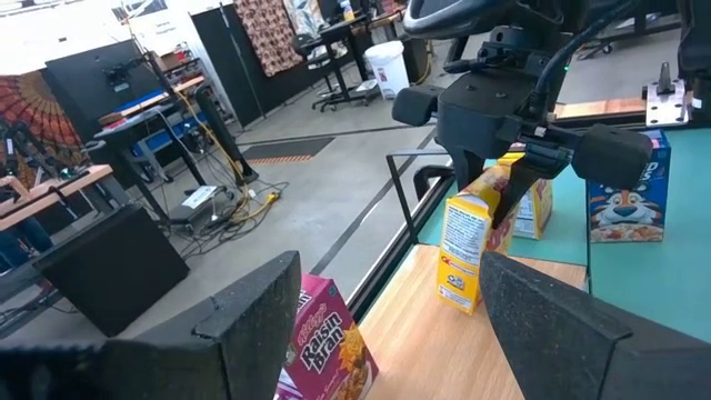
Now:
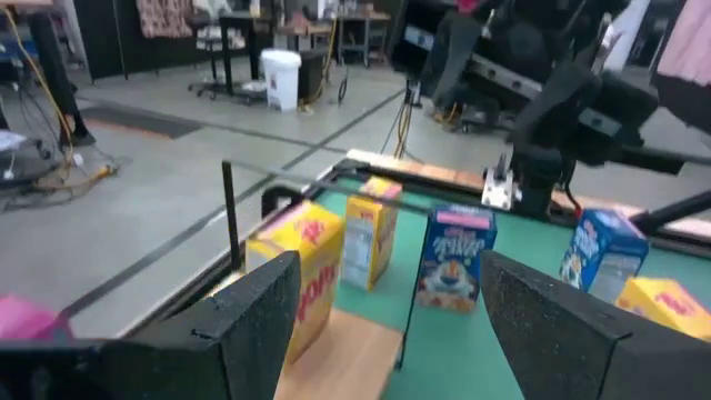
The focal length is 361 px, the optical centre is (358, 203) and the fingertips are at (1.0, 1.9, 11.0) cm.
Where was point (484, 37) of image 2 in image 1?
out of view
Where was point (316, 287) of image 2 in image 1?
[494, 234]
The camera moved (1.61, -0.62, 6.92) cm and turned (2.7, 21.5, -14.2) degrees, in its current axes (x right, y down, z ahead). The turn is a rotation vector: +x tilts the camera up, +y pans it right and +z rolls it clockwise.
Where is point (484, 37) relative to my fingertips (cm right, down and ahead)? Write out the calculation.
Same point in image 1: out of view, so can't triangulate
Depth ≈ 26.1 cm
Right of the camera = (x - centre x) * depth / focal length = (484 - 358) * 26.1 / 361 = 9.1 cm
Down from the camera = (y - centre y) * depth / focal length = (37 - 203) * 26.1 / 361 = -12.0 cm
Offset = (right, down, depth) - fingertips = (9.1, -12.0, 26.1) - (1.0, 1.9, 11.0) = (8.1, -13.9, 15.1) cm
Between the fingers? no
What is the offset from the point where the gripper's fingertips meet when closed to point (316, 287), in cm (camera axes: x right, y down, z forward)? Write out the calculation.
Same point in image 1: (494, 234)
Lens distortion: small
With the camera's turn undone = (494, 234) rotated by (-2.7, -21.5, 14.2) degrees = (341, 263)
Disparity in x = 341 - 316 = 25 px
Pixels from centre = 341 - 358 = -17 px
Depth = (focal length * move right - pixels from centre * move ahead) / disparity = (361 * 1.61 - (-17) * 6.92) / 25 = (581.21 - (-117.64)) / 25 = 698.85 / 25 = 28.0 cm
Right of the camera = (x - centre x) * depth / focal length = (316 - 358) * 28.0 / 361 = -3.3 cm
Down from the camera = (y - centre y) * depth / focal length = (287 - 203) * 28.0 / 361 = 6.5 cm
Offset = (right, down, depth) - fingertips = (-3.3, 6.5, 28.0) - (1.0, 1.9, 11.0) = (-4.3, 4.6, 17.0) cm
Between the fingers? no
